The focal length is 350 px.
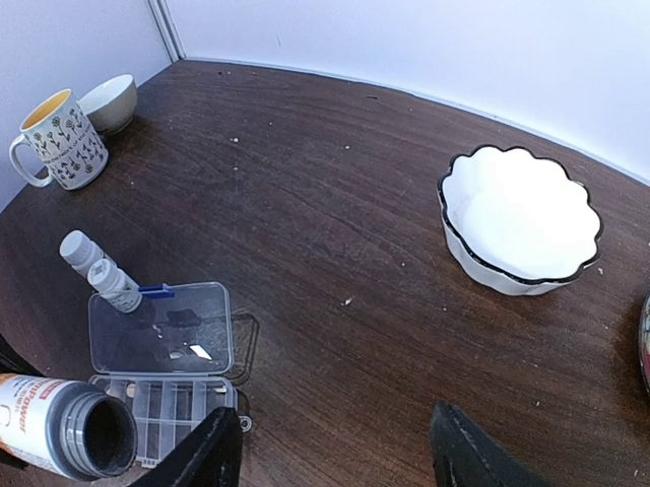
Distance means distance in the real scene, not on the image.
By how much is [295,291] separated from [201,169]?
0.199 meters

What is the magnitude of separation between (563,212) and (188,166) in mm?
394

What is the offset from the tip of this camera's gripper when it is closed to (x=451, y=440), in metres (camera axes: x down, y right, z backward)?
(0.000, 0.031, 0.013)

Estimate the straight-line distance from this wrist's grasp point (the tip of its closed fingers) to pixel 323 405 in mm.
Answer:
132

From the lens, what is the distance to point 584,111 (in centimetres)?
30.9

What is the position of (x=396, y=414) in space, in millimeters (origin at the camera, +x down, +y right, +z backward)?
(113, 43, -202)

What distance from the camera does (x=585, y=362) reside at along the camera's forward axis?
19.8 centimetres

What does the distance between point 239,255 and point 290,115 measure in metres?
0.211

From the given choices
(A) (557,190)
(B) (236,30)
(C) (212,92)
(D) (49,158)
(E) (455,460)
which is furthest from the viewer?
(B) (236,30)

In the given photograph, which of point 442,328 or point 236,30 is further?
point 236,30

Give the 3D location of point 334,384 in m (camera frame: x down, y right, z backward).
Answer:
(0.097, 0.003, -0.220)

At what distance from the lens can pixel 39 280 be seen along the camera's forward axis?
0.998ft

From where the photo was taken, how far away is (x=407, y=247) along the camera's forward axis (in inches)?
10.94

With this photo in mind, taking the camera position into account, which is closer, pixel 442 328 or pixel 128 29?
pixel 442 328

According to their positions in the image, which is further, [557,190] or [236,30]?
[236,30]

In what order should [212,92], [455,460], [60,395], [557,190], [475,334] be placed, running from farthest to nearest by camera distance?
[212,92] → [557,190] → [475,334] → [60,395] → [455,460]

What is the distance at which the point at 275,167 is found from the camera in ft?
1.161

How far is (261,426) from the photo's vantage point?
0.206 m

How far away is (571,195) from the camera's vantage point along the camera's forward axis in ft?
0.800

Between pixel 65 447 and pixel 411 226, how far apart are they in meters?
0.285

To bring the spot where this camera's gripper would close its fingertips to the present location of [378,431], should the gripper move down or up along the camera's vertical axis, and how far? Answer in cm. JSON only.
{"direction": "down", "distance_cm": 6.8}

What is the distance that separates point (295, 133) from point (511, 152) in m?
0.237

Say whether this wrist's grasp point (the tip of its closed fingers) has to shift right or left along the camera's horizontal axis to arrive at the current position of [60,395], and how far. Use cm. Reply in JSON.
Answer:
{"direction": "left", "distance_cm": 12.8}

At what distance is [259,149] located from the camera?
377mm

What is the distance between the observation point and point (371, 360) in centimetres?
22.7

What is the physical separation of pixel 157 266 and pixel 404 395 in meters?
0.241

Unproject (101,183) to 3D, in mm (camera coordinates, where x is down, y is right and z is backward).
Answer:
(-78, -308, -390)
